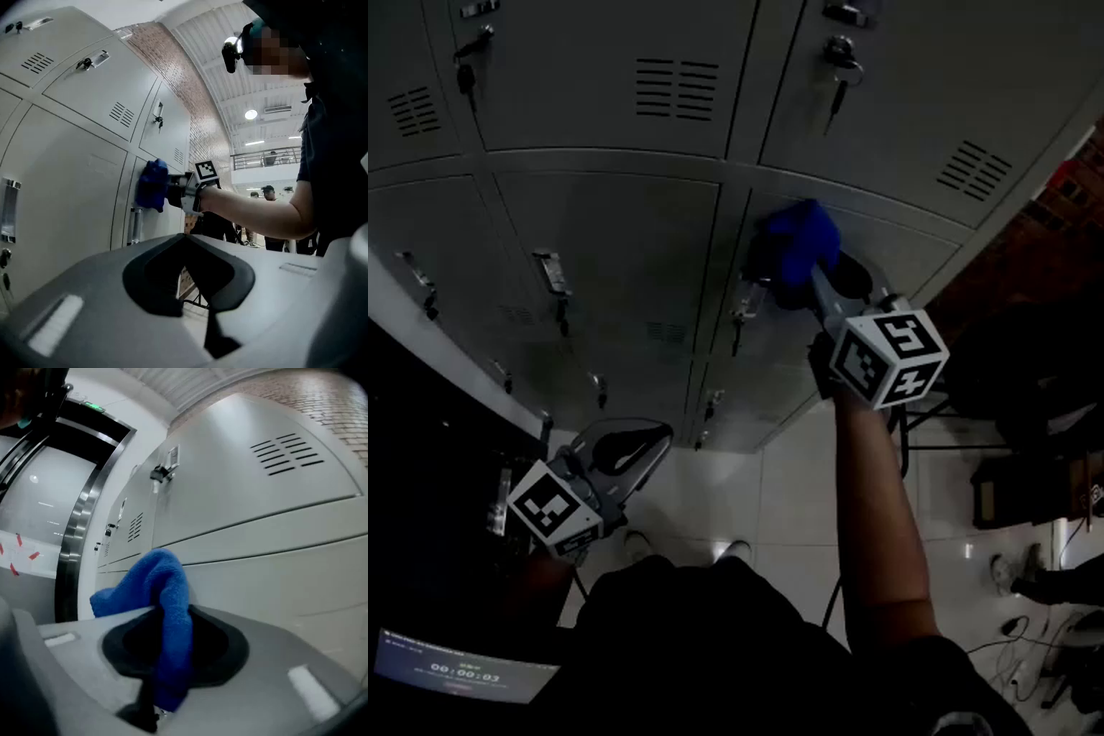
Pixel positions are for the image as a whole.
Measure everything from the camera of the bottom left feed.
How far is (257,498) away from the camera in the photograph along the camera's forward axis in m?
0.087

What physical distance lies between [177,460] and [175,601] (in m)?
0.267

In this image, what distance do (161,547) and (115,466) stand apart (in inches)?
44.71

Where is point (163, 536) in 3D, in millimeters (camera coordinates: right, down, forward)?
(-32, -24, 165)

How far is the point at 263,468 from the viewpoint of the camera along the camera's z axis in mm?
85

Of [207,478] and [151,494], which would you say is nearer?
[207,478]

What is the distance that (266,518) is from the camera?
0.263 ft

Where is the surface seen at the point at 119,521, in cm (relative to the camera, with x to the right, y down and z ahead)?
(-25.2, -12.3, 37.6)

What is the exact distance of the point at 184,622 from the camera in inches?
3.31

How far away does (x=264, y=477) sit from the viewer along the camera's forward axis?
0.275 ft

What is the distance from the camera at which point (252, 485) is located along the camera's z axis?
0.092m

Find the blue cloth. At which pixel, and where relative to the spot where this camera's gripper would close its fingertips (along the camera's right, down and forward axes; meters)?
(162, 584), offset (-0.007, -0.021, -0.007)

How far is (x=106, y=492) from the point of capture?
66.0 cm

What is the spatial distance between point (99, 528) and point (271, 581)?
0.854 m

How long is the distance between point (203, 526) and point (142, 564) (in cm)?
7.8

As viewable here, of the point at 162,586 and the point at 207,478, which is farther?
the point at 207,478

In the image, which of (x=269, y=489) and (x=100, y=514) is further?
(x=100, y=514)

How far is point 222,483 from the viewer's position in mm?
115
